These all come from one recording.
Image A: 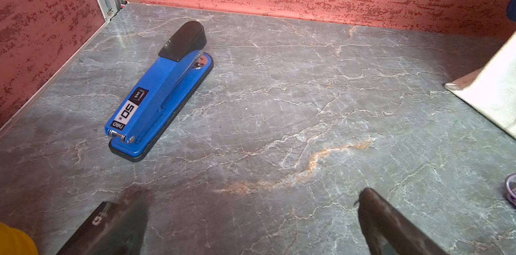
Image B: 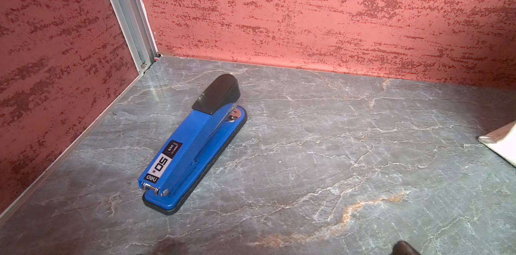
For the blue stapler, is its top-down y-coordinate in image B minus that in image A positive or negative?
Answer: Positive.
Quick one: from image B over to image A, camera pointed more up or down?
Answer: Down.
